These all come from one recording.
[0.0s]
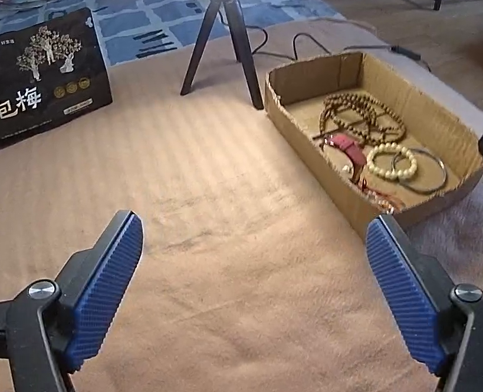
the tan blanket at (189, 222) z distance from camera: 37.0 cm
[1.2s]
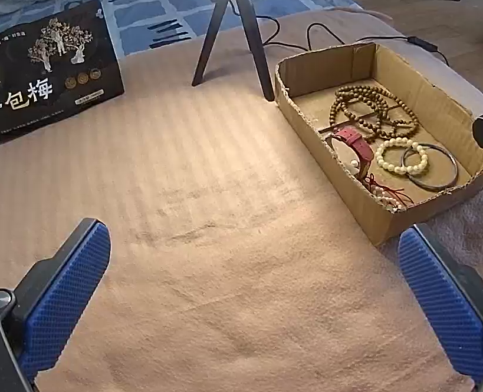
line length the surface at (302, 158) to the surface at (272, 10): 44.4 cm
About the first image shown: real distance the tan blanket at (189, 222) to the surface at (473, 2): 223.3 cm
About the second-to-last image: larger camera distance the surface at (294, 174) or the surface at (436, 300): the surface at (294, 174)
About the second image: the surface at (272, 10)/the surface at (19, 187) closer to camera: the surface at (19, 187)
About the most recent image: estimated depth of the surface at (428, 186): 35.4 cm
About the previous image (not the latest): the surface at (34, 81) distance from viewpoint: 42.9 cm
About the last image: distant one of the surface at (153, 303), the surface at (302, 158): the surface at (302, 158)
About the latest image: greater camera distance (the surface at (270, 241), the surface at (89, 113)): the surface at (89, 113)
